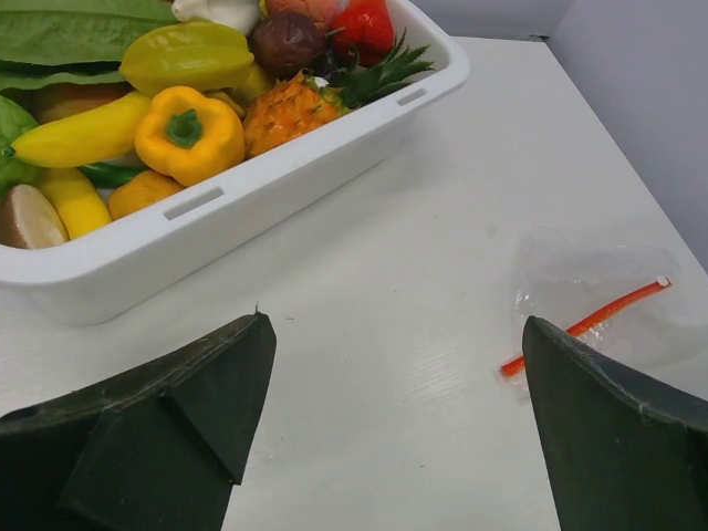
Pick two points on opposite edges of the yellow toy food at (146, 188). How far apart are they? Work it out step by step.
True size ≈ 4.9 cm
Edges: (109, 206), (168, 178)
Size in the image = √((168 - 109)² + (206 - 178)²) = 65 px
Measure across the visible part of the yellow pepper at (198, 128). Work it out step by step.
True size ≈ 6.7 cm
Edges: (173, 177), (213, 100)
Size in the image = √((213 - 173)² + (177 - 100)²) = 87 px
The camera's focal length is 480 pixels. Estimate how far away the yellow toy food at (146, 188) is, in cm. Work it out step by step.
Distance = focal length × true size / size in the image = 480 × 4.9 / 65 = 36.2 cm
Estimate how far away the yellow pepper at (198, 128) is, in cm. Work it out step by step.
Distance = focal length × true size / size in the image = 480 × 6.7 / 87 = 37.0 cm
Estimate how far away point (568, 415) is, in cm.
10.4
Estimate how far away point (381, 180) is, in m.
0.544
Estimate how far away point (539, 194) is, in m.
0.636
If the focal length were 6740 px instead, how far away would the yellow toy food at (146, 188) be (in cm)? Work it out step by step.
Distance = focal length × true size / size in the image = 6740 × 4.9 / 65 = 508.1 cm
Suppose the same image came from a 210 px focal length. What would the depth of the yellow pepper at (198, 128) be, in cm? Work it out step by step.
Distance = focal length × true size / size in the image = 210 × 6.7 / 87 = 16.2 cm
